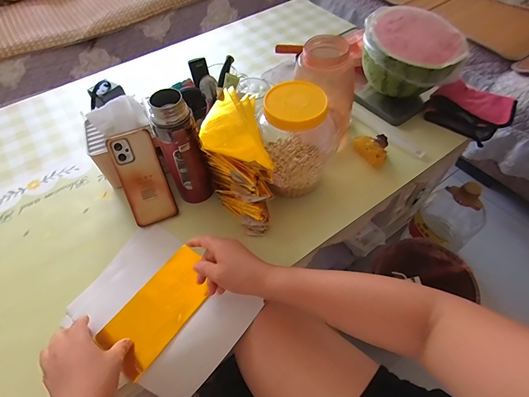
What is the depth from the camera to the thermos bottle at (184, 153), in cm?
50.9
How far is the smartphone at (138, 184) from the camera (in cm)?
55.2
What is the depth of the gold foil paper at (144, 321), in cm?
48.8
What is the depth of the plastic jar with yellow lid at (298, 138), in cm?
55.3
